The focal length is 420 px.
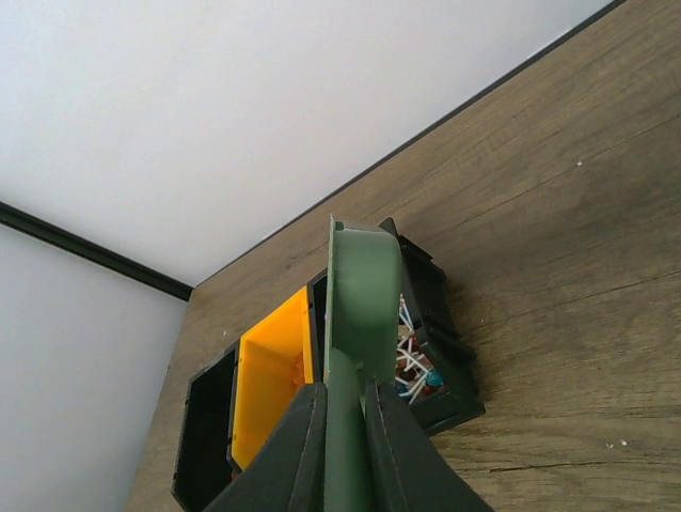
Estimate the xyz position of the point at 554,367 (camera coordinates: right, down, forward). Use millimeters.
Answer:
(155, 81, 301)

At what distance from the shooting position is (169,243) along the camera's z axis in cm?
85.6

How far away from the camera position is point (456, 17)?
46.5cm

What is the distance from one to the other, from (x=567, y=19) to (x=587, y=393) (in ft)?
1.343

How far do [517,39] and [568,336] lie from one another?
1.181ft

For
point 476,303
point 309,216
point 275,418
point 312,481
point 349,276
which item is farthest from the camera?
point 309,216

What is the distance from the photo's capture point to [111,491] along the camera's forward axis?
74.6 centimetres

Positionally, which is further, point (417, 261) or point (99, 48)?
point (99, 48)

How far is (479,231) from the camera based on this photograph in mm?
410

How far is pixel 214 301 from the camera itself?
2.724ft

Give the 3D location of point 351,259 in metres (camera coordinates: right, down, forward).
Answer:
(0.003, 0.001, 0.125)

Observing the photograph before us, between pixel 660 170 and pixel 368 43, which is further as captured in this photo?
pixel 368 43

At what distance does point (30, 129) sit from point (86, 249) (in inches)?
11.57

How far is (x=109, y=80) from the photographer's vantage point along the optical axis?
1.828 ft

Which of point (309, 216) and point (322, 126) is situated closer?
point (322, 126)

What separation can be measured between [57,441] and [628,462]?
84.5 cm

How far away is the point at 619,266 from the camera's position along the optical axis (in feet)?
0.978

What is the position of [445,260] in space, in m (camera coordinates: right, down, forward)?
(0.107, 0.004, 0.425)

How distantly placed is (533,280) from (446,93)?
306 millimetres

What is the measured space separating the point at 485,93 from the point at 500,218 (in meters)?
0.211

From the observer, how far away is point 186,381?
758 millimetres

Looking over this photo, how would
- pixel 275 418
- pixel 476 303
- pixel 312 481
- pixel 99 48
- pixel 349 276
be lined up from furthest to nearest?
1. pixel 99 48
2. pixel 275 418
3. pixel 476 303
4. pixel 349 276
5. pixel 312 481

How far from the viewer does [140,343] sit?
88.7 cm
